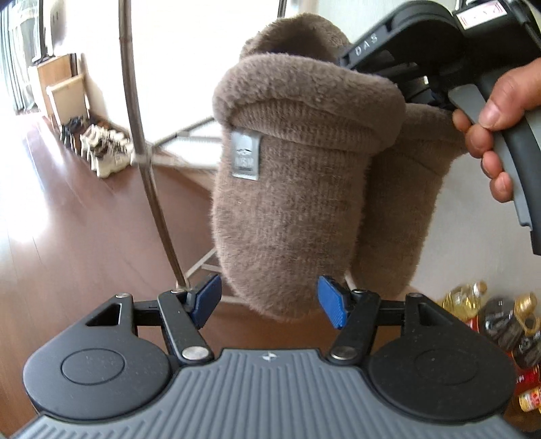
the surface at (x=213, y=186) or the surface at (x=201, y=273) in front:
The surface at (x=201, y=273).
the surface at (x=476, y=224) depth:
16.9 inches.
less depth (the surface at (x=166, y=122) vs the surface at (x=133, y=95)):
The surface at (x=133, y=95).
the surface at (x=336, y=19) distance from viewpoint:
14.7 inches.
spatial distance the surface at (x=123, y=138) to the surface at (x=166, y=122):
15.3 inches.
the surface at (x=213, y=186) ↔ the surface at (x=133, y=95) distance:
25.9 inches.
